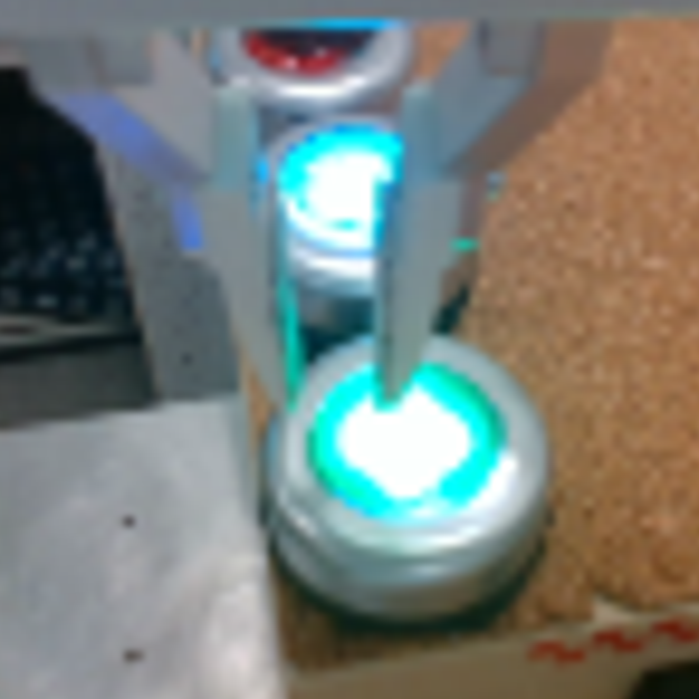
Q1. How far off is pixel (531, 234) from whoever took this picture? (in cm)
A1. I'd estimate 31.8 cm.

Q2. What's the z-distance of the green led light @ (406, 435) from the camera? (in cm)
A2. Roughly 23.0 cm from the viewpoint.

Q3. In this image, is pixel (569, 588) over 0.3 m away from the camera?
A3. no

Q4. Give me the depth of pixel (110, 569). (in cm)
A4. I'd estimate 73.4 cm.

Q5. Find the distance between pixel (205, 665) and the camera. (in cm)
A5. Maybe 69.3 cm.

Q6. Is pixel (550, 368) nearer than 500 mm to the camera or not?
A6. yes

